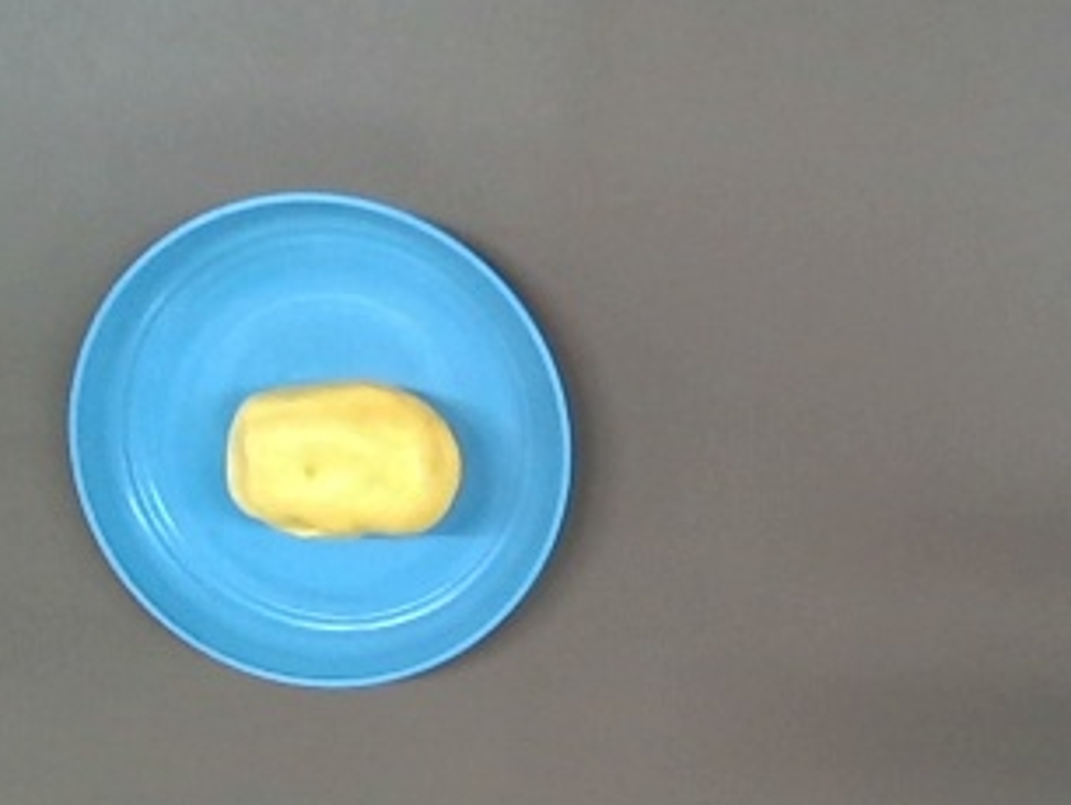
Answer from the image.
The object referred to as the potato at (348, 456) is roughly 0.086 m long.
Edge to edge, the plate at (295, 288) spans 0.196 m.
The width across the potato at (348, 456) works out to 0.058 m.
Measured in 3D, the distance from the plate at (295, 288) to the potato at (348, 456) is 0.081 m.
